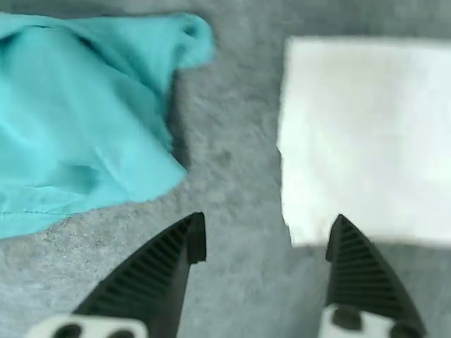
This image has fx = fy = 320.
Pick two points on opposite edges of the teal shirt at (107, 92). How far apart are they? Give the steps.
Real size ≈ 12.3 cm
Opposite edges: (107, 17), (107, 205)
Size in the image = 205 − 17 = 188 px
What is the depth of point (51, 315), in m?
0.264
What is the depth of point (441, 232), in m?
0.238
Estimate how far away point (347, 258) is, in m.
0.100
